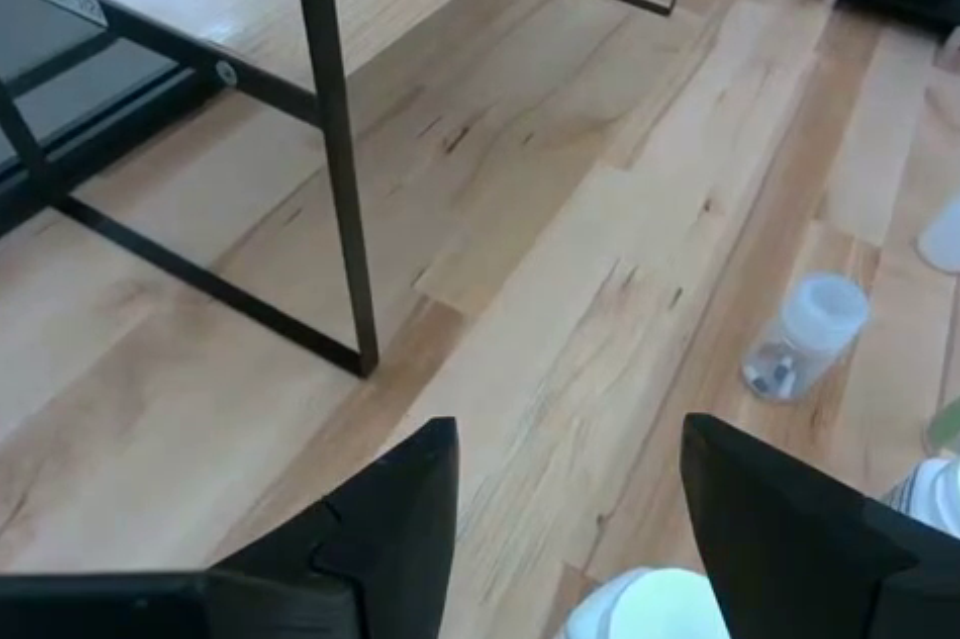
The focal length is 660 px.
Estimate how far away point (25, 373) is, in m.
0.289
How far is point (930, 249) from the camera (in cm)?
38.4
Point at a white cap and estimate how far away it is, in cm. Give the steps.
Pixel: (823, 306)
Endpoints: (799, 346), (847, 279)
Span in the image = sqrt((847 - 799)**2 + (346 - 279)**2) = 82 px
Actual span ~ 3.6 cm
Depth = focal length * actual span / span in the image = 660 * 3.6 / 82 = 29.0 cm
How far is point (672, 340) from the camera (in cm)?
33.5
